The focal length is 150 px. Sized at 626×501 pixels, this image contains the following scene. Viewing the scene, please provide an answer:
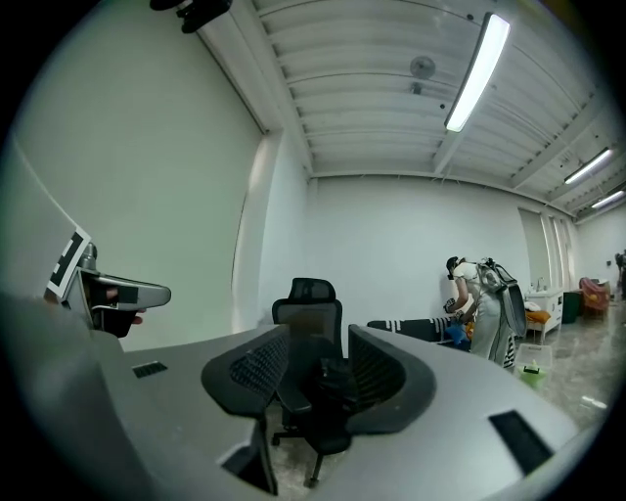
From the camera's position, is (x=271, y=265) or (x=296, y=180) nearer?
(x=271, y=265)

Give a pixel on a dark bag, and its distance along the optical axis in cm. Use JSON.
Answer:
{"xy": [335, 380], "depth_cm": 71.0}

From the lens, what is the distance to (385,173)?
201.0 cm

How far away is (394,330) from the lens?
1620 mm

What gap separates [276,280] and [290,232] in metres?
0.56

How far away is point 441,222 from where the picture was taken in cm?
182.3

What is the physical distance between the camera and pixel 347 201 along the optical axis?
2.17 metres

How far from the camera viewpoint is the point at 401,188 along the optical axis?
2052mm

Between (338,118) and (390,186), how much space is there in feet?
4.16

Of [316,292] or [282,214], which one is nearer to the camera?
[316,292]

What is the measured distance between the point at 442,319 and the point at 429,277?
607mm

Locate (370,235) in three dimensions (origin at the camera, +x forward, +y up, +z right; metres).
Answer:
(2.013, 0.232, 0.772)

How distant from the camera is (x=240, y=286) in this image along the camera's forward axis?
1.01 meters

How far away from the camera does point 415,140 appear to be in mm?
1515

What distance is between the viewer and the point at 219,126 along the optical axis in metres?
0.74

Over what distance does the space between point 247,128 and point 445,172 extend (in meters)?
2.82

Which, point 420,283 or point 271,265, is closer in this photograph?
point 271,265

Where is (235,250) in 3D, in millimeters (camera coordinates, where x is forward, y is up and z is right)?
(1065, 6, -622)
